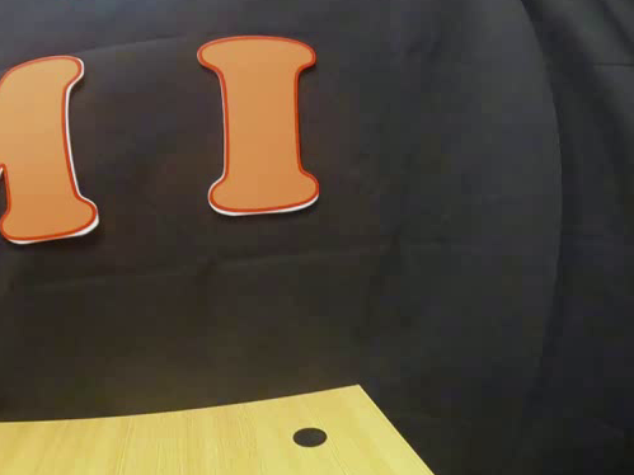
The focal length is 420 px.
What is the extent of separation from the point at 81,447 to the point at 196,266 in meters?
0.385

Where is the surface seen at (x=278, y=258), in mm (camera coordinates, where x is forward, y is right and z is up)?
(606, -56, -35)

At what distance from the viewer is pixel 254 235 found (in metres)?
0.585

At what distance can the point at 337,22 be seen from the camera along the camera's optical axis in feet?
1.843

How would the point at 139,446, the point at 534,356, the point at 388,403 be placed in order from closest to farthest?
1. the point at 139,446
2. the point at 534,356
3. the point at 388,403

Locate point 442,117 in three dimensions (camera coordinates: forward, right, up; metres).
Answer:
(0.644, 0.217, 0.236)

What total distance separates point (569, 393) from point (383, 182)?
508 mm

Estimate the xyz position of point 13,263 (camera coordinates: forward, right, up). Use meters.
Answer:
(0.470, -0.433, -0.022)

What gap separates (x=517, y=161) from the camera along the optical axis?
2.166ft

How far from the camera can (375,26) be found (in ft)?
1.910

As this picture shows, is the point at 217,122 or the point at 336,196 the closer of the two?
the point at 217,122

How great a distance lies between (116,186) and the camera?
504 millimetres

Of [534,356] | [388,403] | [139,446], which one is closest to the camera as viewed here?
[139,446]

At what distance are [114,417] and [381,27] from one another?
34.54 inches

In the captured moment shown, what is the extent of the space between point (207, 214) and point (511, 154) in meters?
0.535

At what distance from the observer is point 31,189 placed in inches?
18.14

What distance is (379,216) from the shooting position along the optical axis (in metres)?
0.643

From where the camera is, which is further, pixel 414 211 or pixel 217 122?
pixel 414 211

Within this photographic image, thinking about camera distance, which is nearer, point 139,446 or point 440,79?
point 139,446

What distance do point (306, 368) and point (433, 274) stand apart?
0.291 m

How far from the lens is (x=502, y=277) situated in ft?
2.399

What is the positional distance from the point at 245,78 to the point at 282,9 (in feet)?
0.499

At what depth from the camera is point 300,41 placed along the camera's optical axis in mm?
549
